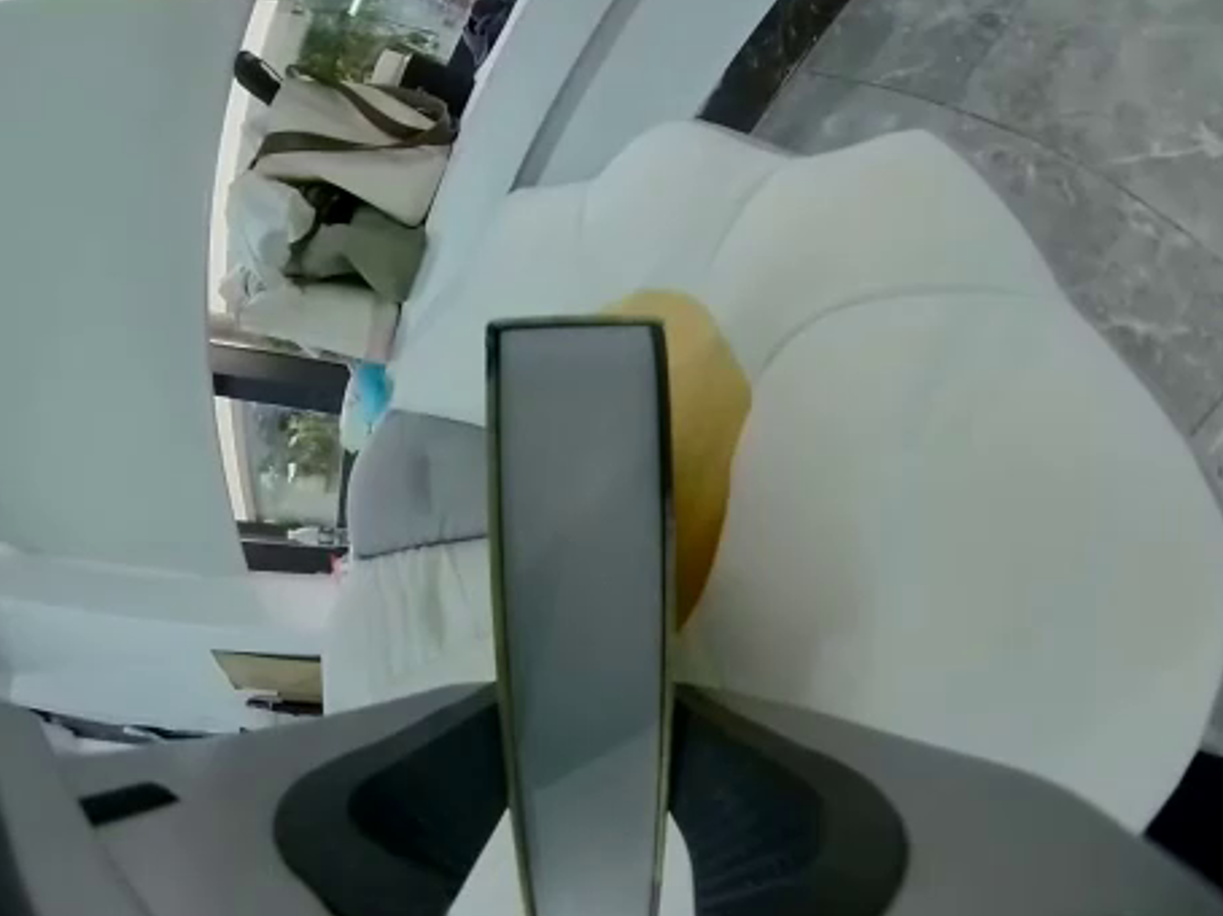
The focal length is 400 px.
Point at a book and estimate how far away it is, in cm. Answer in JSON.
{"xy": [580, 620], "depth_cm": 8.5}
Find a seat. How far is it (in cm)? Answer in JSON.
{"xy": [949, 486], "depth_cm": 11.0}
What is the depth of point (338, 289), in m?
0.52
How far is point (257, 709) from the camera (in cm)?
182.3
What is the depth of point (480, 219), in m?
0.50
